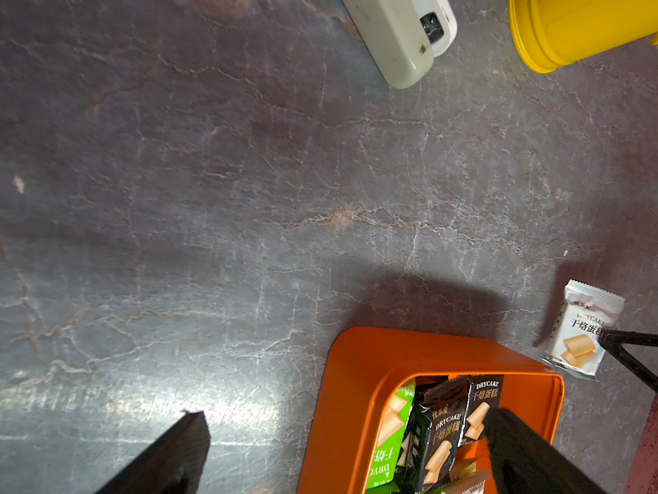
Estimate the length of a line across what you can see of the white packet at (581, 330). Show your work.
Real span ~ 8.6 cm
Opposite edges: (567, 370), (597, 288)
Span in the image = sqrt((597 - 567)**2 + (370 - 288)**2) = 87 px
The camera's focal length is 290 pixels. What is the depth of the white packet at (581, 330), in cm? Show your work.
Distance = focal length * real span / span in the image = 290 * 8.6 / 87 = 28.7 cm
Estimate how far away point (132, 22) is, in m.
0.124
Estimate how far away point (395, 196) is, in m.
0.200
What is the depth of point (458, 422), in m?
0.212
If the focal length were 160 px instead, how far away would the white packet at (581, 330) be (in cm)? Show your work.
Distance = focal length * real span / span in the image = 160 * 8.6 / 87 = 15.8 cm
